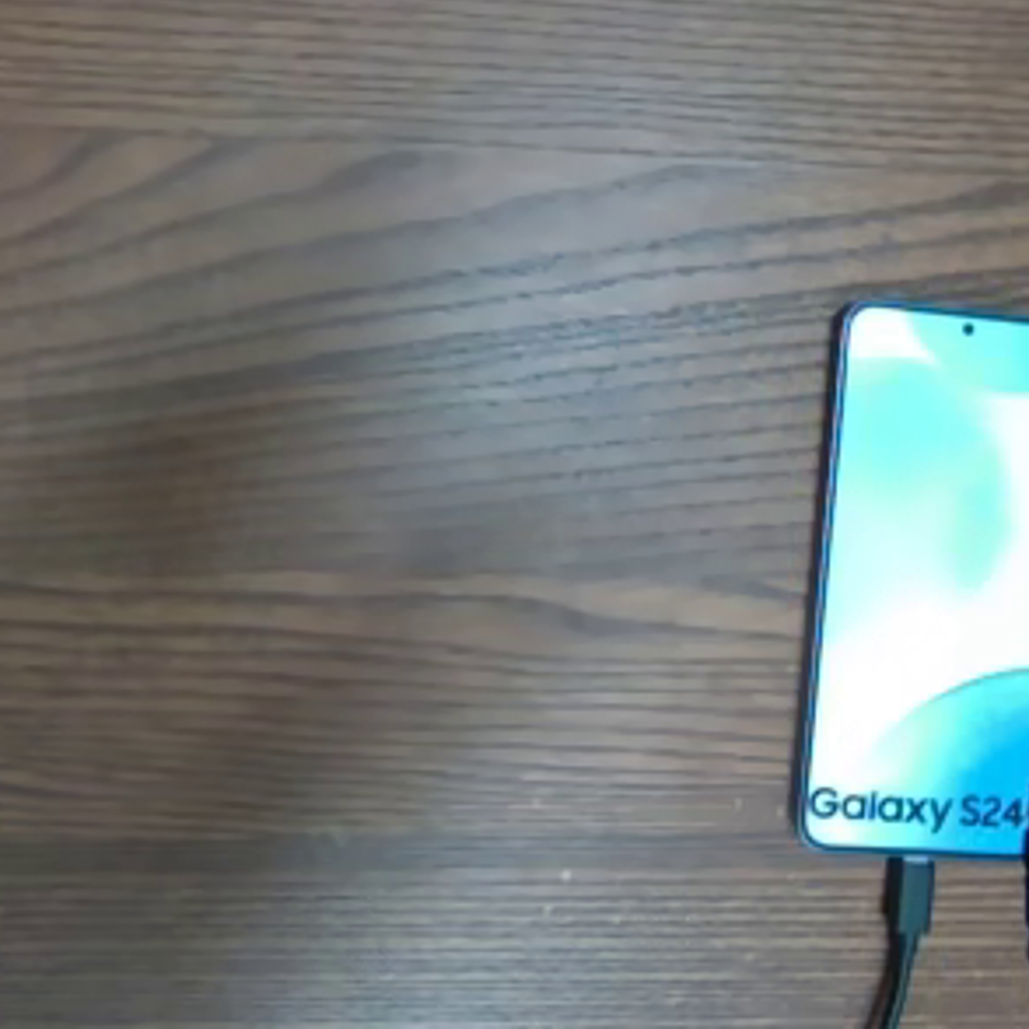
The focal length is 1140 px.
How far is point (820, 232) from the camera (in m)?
0.34
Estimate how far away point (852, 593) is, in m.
0.33
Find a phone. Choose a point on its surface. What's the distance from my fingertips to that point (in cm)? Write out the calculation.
Where the fingertips would meet: pixel (499, 803), depth ≈ 9.5 cm
Phone: pixel (946, 516), depth ≈ 33.0 cm
Forward = object depth - fingertip depth = 33.0 - 9.5 = 23.5 cm
Right of the fingertips ≈ 12.8 cm
Down from the fingertips ≈ 0.0 cm
Total distance = √(forward² + right² + down²) = √(23.5² + 12.8² + 0.0²) = 26.8 cm
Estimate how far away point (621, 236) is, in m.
0.33
